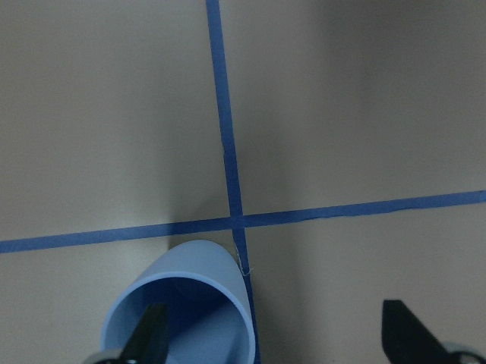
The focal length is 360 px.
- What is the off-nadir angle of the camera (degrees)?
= 8
